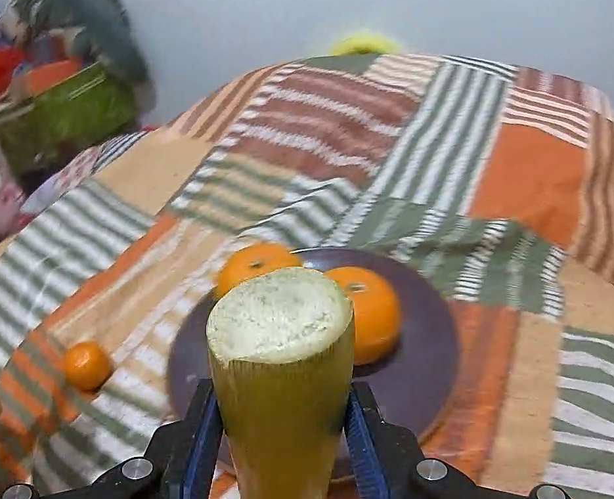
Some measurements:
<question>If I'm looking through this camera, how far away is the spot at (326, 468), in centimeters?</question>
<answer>Roughly 11.2 cm</answer>
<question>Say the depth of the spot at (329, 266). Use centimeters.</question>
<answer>Roughly 31.1 cm</answer>
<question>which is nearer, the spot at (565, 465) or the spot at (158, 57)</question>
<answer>The spot at (565, 465)</answer>
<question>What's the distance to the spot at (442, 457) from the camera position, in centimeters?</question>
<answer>Roughly 18.9 cm</answer>
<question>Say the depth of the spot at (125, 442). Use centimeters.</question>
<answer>Roughly 21.7 cm</answer>
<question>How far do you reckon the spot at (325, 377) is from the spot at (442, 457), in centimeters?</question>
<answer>Roughly 14.7 cm</answer>
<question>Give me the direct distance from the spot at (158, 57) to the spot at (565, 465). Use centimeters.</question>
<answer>Roughly 168.9 cm</answer>
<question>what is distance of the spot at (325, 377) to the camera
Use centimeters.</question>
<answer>Roughly 8.9 cm</answer>
